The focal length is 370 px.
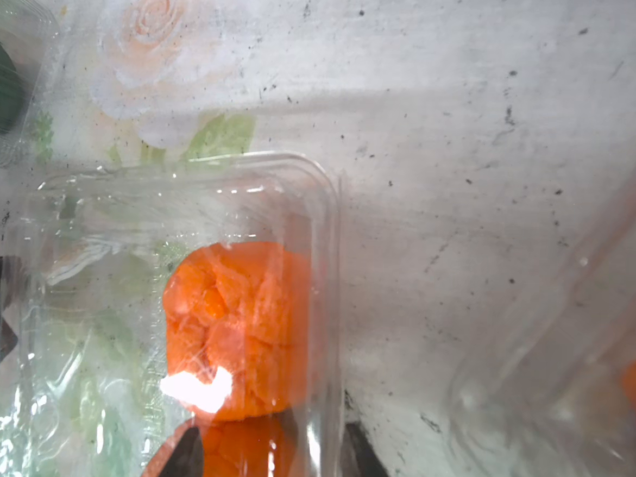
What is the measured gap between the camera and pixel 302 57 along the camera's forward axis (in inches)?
6.74

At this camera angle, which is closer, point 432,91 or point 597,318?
point 597,318

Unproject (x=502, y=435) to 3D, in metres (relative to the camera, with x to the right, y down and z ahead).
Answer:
(0.063, 0.064, 0.139)

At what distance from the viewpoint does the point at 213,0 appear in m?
0.189

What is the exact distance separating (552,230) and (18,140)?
0.317 meters

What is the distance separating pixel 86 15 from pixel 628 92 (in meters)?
0.283

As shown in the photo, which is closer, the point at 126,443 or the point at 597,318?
the point at 597,318

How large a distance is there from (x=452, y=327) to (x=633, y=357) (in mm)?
51

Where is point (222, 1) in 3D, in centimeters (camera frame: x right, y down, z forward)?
(-5.2, -11.8, 18.7)

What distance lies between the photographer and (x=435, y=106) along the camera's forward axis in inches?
6.01

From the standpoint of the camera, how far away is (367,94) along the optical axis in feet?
0.528

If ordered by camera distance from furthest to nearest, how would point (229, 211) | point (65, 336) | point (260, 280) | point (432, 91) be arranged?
point (65, 336)
point (229, 211)
point (432, 91)
point (260, 280)

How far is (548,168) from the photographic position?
140mm

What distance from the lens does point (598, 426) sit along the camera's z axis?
13.1cm

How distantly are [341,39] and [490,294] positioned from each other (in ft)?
0.384

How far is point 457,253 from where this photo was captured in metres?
0.147

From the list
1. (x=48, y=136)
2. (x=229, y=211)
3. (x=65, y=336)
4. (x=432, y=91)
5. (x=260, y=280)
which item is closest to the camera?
(x=260, y=280)

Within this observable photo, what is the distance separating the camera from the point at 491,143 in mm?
146

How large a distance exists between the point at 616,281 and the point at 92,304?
23.4 centimetres

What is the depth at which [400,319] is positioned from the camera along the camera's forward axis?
151 mm

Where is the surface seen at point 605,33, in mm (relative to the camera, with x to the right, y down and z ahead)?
(97, -66, 139)

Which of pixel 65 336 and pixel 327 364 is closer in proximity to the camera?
pixel 327 364

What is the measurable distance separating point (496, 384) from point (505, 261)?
4.1cm
